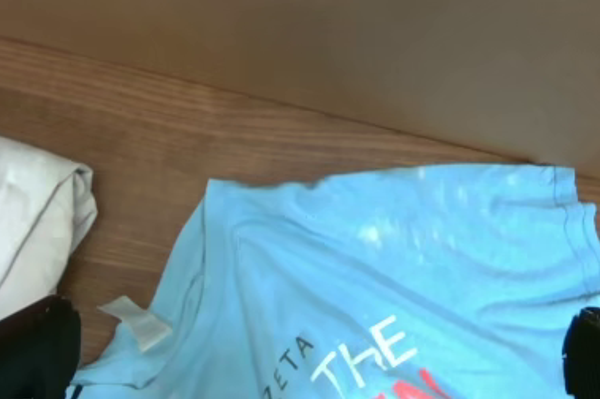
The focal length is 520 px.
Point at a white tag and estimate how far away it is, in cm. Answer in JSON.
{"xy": [146, 325], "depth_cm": 37.4}
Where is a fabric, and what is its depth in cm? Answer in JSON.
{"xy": [372, 293], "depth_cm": 40.6}
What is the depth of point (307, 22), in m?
0.33
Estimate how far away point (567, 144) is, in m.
0.41
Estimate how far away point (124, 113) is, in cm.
43.9
